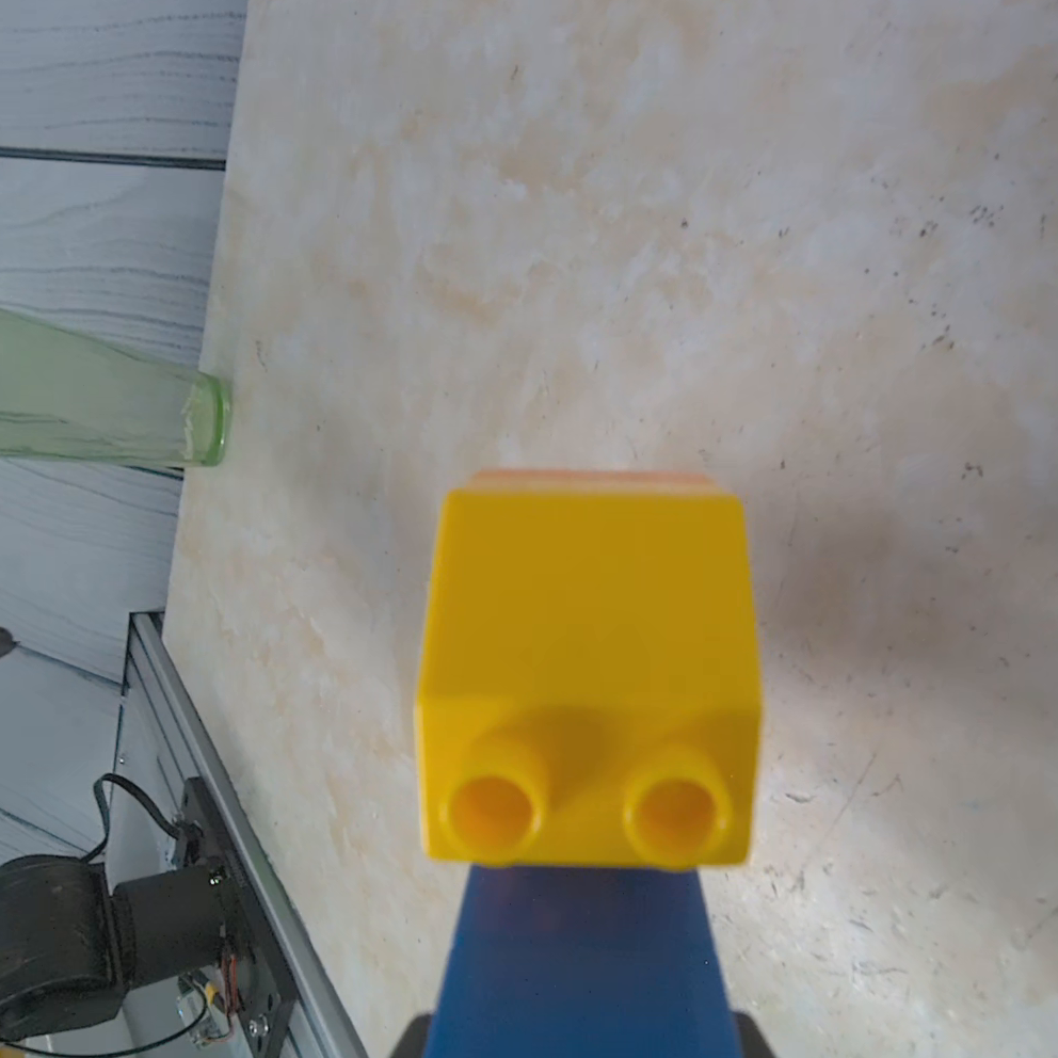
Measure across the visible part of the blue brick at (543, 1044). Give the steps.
Physical size ≈ 3.2 cm
Opposite edges: (427, 1044), (739, 1044)
Size in pixels = 739 - 427 = 312 px
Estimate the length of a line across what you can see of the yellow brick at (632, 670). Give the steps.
Physical size ≈ 3.2 cm
Opposite edges: (423, 664), (759, 674)
Size in pixels = sqrt((759 - 423)^2 + (674 - 664)^2) = 336 px
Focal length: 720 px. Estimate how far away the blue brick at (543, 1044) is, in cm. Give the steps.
Distance from the camera = focal length * physical size / size in pixels = 720 * 3.2 / 312 = 7.4 cm
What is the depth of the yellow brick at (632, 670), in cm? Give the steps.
Distance from the camera = focal length * physical size / size in pixels = 720 * 3.2 / 336 = 6.9 cm
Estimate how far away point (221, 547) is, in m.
0.50
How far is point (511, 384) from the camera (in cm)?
27.6
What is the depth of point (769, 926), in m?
0.20
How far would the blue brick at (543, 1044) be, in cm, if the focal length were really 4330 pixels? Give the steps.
Distance from the camera = focal length * physical size / size in pixels = 4330 * 3.2 / 312 = 44.4 cm
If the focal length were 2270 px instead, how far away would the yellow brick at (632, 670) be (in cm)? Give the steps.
Distance from the camera = focal length * physical size / size in pixels = 2270 * 3.2 / 336 = 21.6 cm
